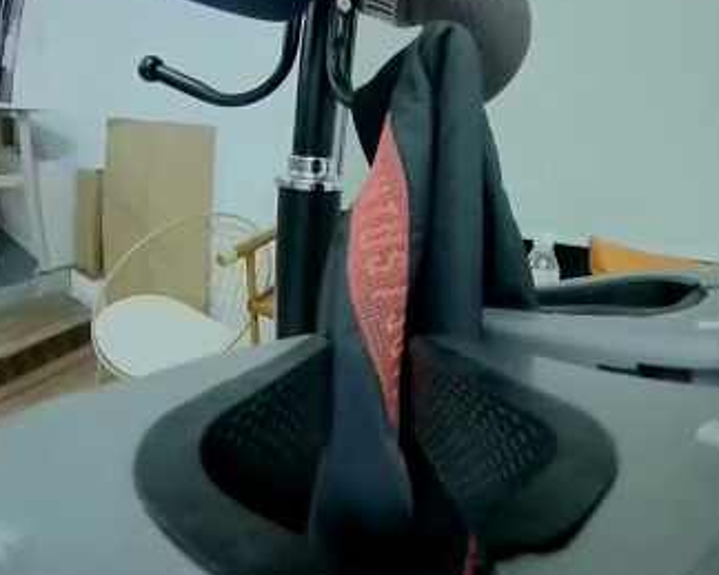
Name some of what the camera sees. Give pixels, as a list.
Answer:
- red strip [385, 258]

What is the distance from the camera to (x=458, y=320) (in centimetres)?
11.4

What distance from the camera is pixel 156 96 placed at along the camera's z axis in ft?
3.236

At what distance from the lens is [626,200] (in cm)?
75.9

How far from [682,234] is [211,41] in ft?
5.223

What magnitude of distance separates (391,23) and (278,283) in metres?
0.222

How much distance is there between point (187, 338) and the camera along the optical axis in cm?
88.7

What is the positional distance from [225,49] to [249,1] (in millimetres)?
1004

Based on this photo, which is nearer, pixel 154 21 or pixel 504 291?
pixel 504 291

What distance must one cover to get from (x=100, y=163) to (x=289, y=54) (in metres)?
1.468

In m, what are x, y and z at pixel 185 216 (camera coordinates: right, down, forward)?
(-0.608, -0.217, 1.087)

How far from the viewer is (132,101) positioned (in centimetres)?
102.7

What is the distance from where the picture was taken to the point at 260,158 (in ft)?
3.045

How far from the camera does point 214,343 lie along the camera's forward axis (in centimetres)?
89.2

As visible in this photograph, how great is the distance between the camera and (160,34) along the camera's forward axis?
89.5 cm

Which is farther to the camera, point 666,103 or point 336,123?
point 666,103

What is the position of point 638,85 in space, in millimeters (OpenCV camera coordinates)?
(790, -500, 639)

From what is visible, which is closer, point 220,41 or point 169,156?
point 220,41
